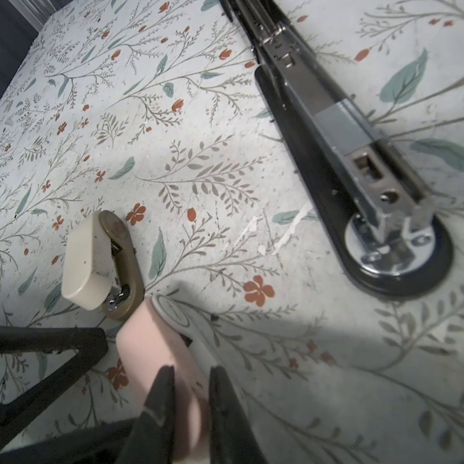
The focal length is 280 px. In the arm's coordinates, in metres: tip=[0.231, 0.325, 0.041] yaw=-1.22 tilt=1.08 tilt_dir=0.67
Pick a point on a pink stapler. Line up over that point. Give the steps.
Pink stapler: pixel (155, 339)
Going straight down, the gripper lands at: (197, 383)
Error right in the picture ≈ -0.017 m
Error up in the picture ≈ 0.015 m
Picture right, in the arm's axes = (cos(yaw), sin(yaw)) = (cos(-1.22), sin(-1.22)) = (0.344, -0.939)
Picture up, in the arm's axes = (-sin(yaw), cos(yaw)) = (0.939, 0.344)
Move = error right × picture right + error up × picture up = -0.017 × (0.344, -0.939) + 0.015 × (0.939, 0.344) = (0.008, 0.021) m
Goal = tip + move = (0.231, 0.325) + (0.008, 0.021) = (0.239, 0.346) m
Distance to move = √(0.008² + 0.021²) = 0.022 m
Lined up to begin with (within 0.02 m)? 0.022 ≥ 0.02, so no
